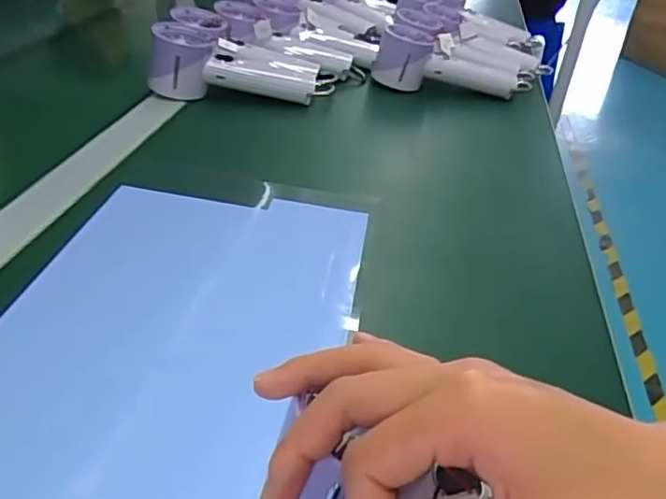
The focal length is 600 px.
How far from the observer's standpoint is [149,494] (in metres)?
0.453

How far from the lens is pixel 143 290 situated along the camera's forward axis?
48.1cm

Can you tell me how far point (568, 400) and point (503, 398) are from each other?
0.97 inches

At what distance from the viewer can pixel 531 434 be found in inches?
6.92

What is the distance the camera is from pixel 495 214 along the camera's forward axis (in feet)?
1.680

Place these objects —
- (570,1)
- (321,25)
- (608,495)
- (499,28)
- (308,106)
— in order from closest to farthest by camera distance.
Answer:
(608,495), (308,106), (321,25), (499,28), (570,1)

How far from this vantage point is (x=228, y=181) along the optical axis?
20.07 inches

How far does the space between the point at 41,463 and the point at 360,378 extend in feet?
1.100

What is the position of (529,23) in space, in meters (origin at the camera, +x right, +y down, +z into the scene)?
(0.769, -0.882, 2.344)

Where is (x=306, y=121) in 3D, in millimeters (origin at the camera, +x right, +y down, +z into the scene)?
(-28, -132, 621)

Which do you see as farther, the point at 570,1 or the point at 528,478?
the point at 570,1

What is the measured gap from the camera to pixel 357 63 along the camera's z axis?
741mm

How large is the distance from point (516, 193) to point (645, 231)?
156.9 centimetres

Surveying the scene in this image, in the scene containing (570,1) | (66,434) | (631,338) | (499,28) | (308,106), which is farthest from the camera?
(570,1)

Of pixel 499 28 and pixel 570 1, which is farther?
pixel 570 1

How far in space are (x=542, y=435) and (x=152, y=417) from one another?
36.2cm

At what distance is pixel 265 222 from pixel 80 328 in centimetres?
16.4

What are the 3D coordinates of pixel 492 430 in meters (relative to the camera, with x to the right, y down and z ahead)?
(0.047, 0.053, 0.177)

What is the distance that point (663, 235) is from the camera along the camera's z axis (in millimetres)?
1876

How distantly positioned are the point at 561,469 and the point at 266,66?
0.561 metres

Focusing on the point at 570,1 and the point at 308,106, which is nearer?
the point at 308,106

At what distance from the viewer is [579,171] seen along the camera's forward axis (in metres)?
2.229

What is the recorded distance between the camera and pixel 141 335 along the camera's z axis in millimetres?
476
